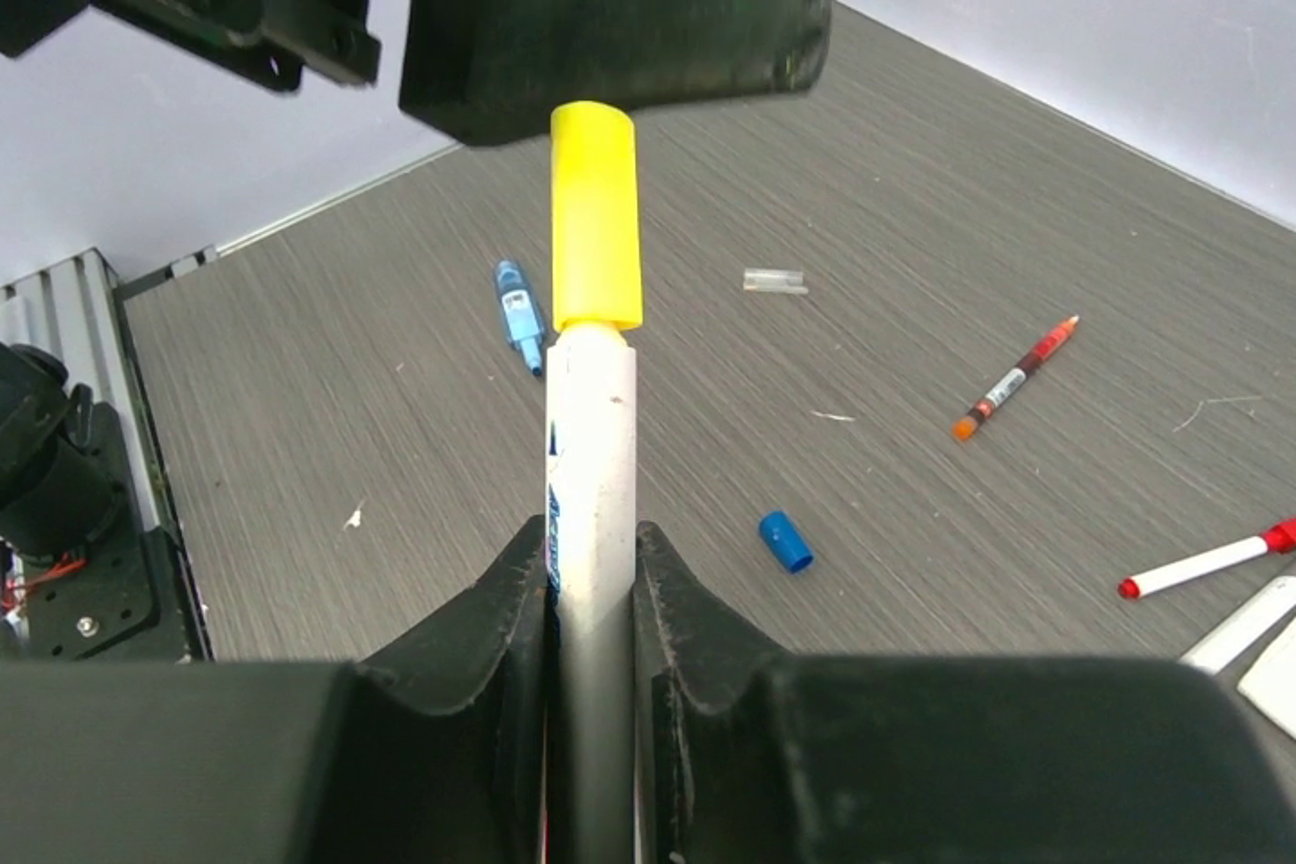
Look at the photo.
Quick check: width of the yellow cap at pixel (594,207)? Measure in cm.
1.2 cm.
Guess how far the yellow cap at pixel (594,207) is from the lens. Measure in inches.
4.1 in.
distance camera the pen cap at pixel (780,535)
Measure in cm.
40.7 cm.
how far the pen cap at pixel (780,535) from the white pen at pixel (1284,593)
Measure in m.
0.231 m.
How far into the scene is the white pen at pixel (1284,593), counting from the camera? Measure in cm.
35.8 cm.
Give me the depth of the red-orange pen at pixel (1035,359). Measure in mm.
459 mm.
